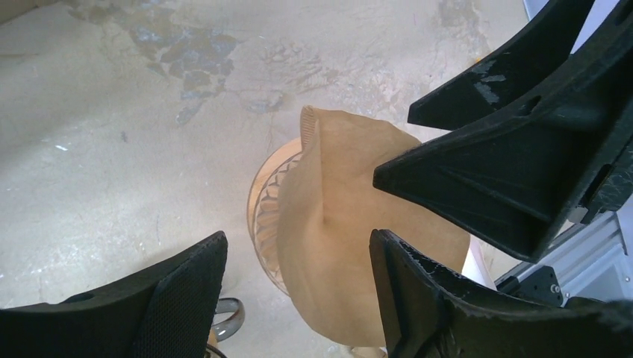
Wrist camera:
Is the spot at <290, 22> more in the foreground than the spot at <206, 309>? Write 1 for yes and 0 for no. 0
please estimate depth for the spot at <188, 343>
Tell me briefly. 9.7 cm, roughly.
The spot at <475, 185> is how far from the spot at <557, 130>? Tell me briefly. Roughly 3.6 cm.
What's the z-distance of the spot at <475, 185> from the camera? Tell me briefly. Around 13.7 cm.
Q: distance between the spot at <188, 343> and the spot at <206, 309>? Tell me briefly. It's about 1.6 cm.
